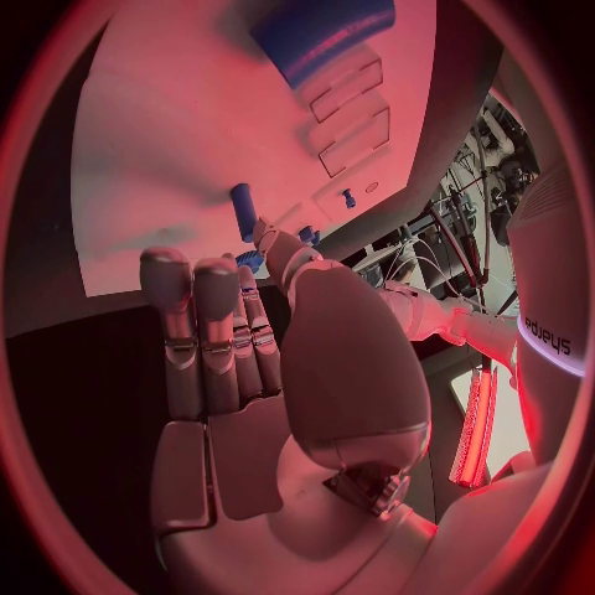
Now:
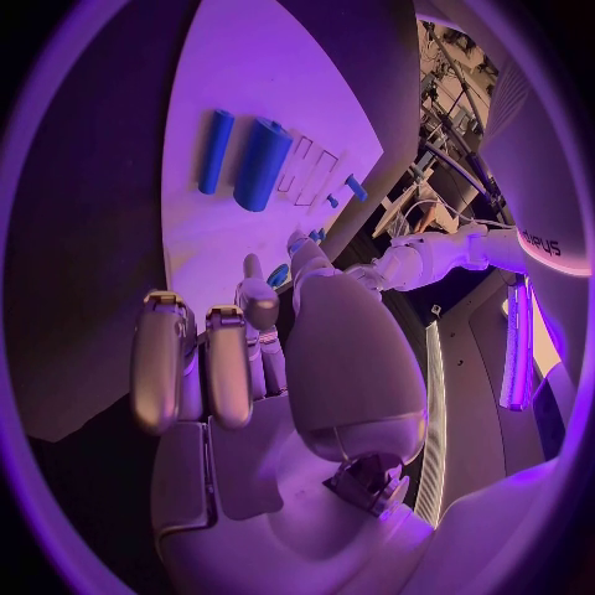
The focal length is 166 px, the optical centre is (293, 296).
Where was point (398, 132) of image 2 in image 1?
[425, 175]
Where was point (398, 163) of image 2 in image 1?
[404, 211]
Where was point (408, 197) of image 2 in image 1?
[389, 253]
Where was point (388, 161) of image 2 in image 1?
[400, 202]
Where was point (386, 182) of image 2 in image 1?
[384, 226]
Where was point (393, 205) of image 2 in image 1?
[374, 254]
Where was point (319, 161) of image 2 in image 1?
[372, 121]
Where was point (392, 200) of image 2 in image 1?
[375, 249]
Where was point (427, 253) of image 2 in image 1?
[418, 309]
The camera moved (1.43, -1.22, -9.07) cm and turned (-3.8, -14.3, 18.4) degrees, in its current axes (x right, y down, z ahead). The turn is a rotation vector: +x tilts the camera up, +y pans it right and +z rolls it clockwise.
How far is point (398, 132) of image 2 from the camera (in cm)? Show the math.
Same point in image 1: (425, 175)
Lens distortion: too large to triangulate
Estimated depth ≈ 25.6 cm
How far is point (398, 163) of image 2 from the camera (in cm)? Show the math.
Same point in image 1: (404, 211)
Lens distortion: too large to triangulate
Estimated depth ≈ 40.4 cm
